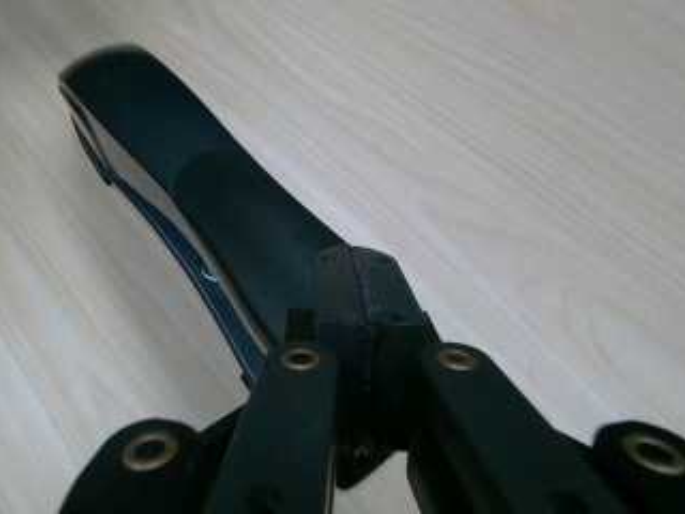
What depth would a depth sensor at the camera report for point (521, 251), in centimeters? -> Somewhere near 24.1 centimetres.
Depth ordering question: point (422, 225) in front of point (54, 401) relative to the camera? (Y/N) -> N.
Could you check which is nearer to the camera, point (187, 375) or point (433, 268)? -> Point (187, 375), by the look of it.
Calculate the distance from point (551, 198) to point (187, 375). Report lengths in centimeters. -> About 20.6 centimetres, straight-line.
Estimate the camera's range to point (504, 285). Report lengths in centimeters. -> It's roughly 23.1 centimetres from the lens.
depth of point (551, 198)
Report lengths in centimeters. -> It's 25.7 centimetres away.
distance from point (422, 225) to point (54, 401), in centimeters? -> About 19.1 centimetres.
